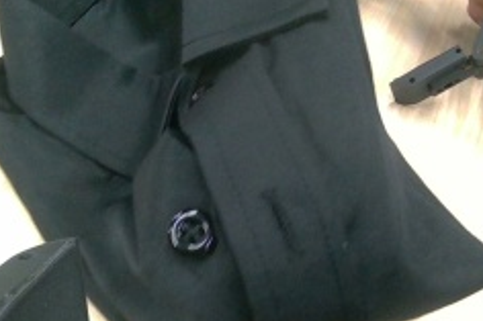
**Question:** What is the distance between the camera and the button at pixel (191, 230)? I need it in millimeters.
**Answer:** 101

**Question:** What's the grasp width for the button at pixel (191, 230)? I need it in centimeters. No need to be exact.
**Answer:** 1

